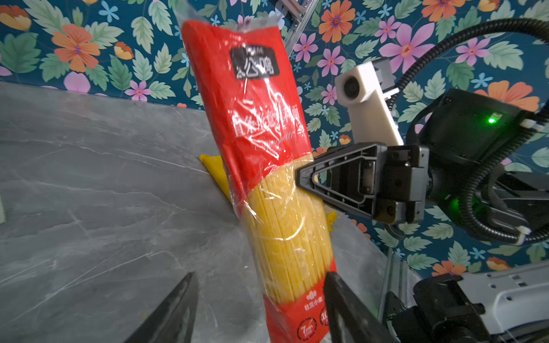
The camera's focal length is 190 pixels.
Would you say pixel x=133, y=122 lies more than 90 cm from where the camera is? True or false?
false
